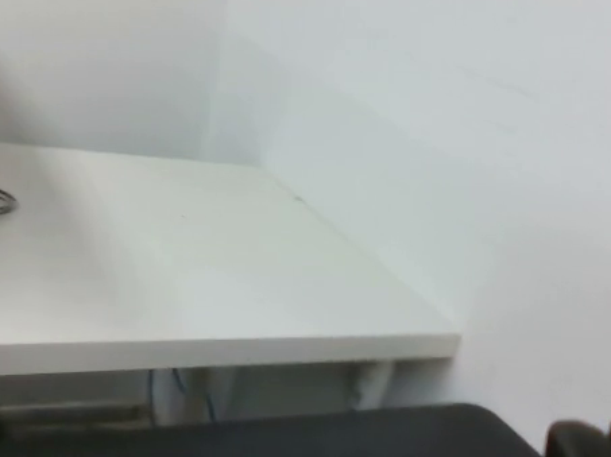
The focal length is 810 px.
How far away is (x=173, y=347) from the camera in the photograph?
0.835 m

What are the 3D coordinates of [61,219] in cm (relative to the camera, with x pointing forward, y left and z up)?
(105.0, 31.7, 1.2)

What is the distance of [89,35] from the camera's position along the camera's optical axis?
1.508 metres

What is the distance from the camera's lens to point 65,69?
151.4 cm

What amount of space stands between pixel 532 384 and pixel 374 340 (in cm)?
17.7

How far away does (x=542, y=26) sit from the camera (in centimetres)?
88.9

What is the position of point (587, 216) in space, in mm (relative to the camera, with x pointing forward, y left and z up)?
(840, -283, 12)

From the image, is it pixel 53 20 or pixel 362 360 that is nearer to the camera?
pixel 362 360

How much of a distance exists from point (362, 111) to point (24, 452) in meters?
0.715

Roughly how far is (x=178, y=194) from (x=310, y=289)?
0.317m

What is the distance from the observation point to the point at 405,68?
110.6 centimetres

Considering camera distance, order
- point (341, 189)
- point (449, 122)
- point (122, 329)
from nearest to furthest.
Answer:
point (122, 329) → point (449, 122) → point (341, 189)

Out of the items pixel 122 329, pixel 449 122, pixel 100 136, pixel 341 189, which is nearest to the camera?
pixel 122 329

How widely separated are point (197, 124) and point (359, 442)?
3.343 feet

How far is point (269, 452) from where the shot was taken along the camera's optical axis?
2.418 feet

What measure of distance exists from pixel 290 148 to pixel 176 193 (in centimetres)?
24.7

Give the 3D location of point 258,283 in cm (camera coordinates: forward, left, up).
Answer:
(99.8, 5.8, -6.8)

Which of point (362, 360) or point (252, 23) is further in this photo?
point (252, 23)

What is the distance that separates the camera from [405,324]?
979 mm

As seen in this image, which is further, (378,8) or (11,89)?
(11,89)

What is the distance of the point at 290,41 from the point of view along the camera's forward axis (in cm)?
137.9

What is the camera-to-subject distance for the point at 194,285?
0.957 metres

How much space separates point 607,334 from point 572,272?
2.94 inches
